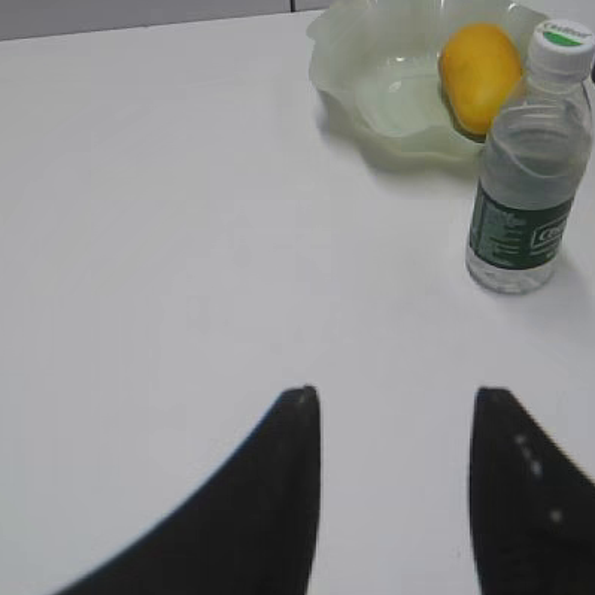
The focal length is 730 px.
(1) Does the mango need moving right or left to be centred horizontally in the frame?
Solution: left
(2) To end up at the bottle cap at column 561, row 51, does the mango have to move farther from the camera or closer to it?
Solution: closer
(3) The bottle cap at column 561, row 51 narrower than 5 centimeters?
Solution: yes
(4) which way would the bottle cap at column 561, row 51 have to go, left or right, to be in the middle of the frame horizontally?
Solution: left
